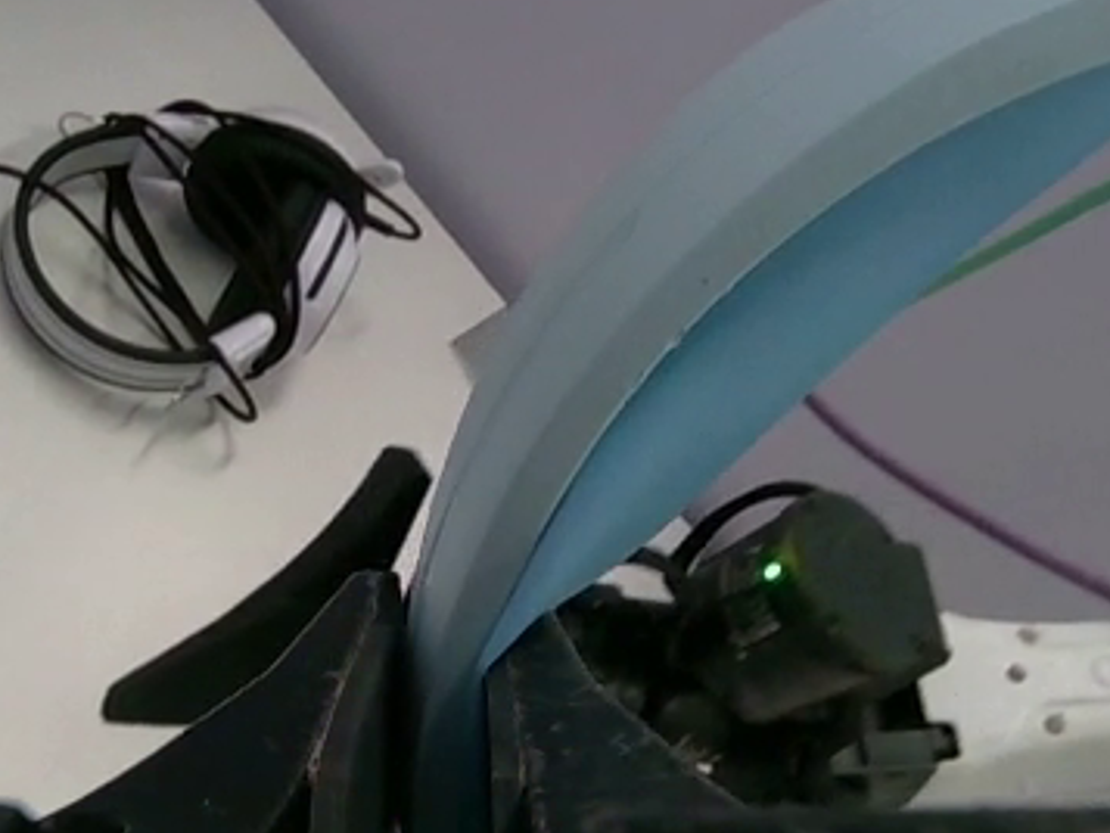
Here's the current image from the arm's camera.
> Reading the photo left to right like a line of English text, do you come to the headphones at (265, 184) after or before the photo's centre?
Before
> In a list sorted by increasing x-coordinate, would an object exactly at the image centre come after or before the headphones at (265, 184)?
After
